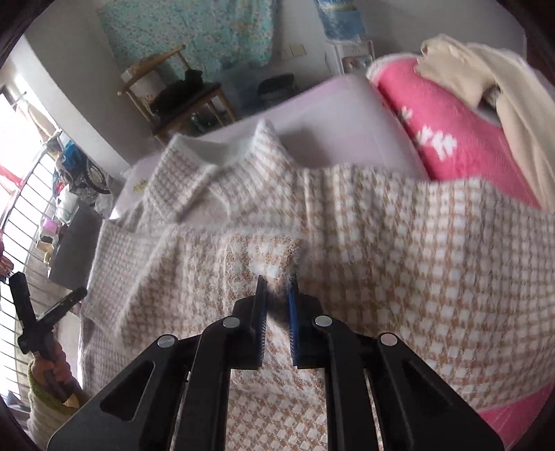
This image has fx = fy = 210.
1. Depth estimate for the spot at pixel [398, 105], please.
Somewhere near 21.2 centimeters.
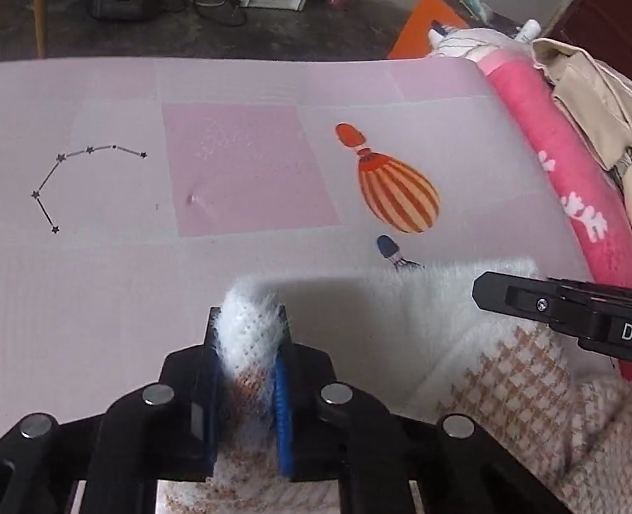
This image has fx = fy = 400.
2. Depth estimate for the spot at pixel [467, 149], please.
Somewhere near 30.0 centimeters.
